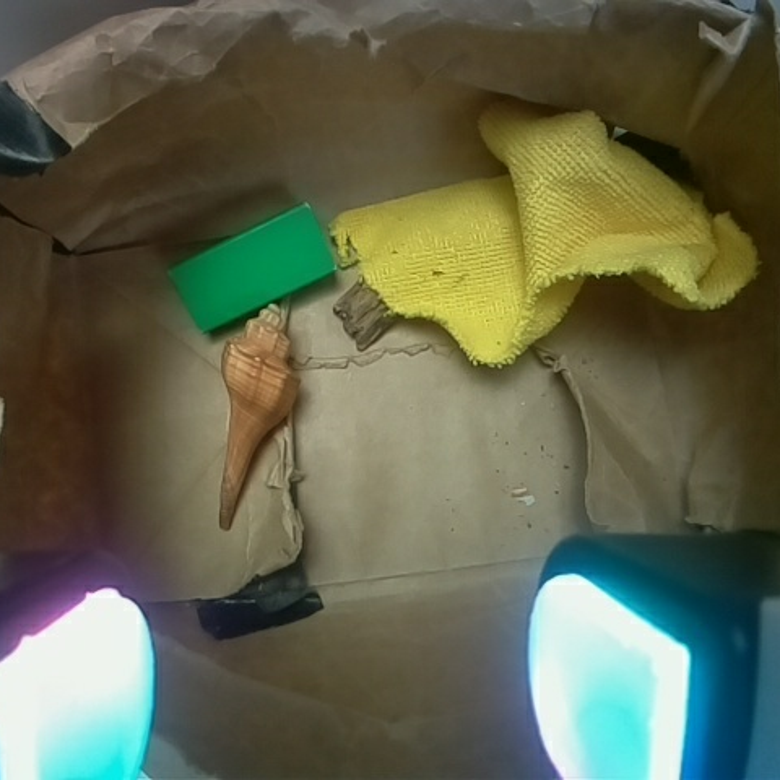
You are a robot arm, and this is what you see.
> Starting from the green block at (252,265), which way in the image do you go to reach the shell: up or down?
down
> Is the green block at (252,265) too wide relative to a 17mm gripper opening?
yes
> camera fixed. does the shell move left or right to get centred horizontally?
right
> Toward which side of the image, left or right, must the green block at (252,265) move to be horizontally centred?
right
